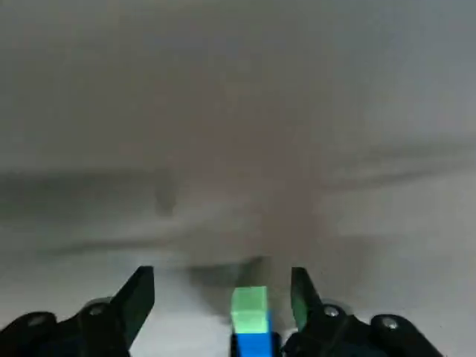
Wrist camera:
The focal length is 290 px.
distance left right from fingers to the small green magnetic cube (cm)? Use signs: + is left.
-1.4
